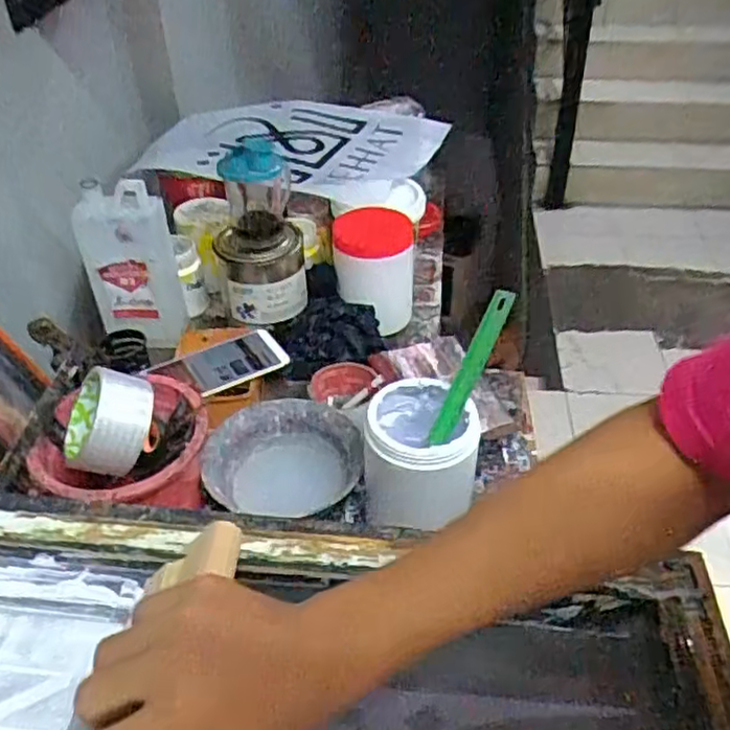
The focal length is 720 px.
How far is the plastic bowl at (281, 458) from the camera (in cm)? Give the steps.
Edge pixels: (201, 458), (363, 458)
Actual span ≈ 16.3 cm
Span in pixels = 363 - 201 = 162 px
Depth = focal length * actual span / span in pixels = 720 * 16.3 / 162 = 72.4 cm
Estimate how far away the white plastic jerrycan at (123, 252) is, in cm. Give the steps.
Edge pixels: (123, 178), (163, 348)
Actual span ≈ 21.8 cm
Span in pixels = sqrt((163 - 123)^2 + (348 - 178)^2) = 175 px
Depth = focal length * actual span / span in pixels = 720 * 21.8 / 175 = 89.7 cm
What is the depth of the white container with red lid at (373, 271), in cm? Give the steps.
Edge pixels: (382, 207), (382, 336)
Actual span ≈ 16.7 cm
Span in pixels = 336 - 207 = 129 px
Depth = focal length * actual span / span in pixels = 720 * 16.7 / 129 = 93.2 cm
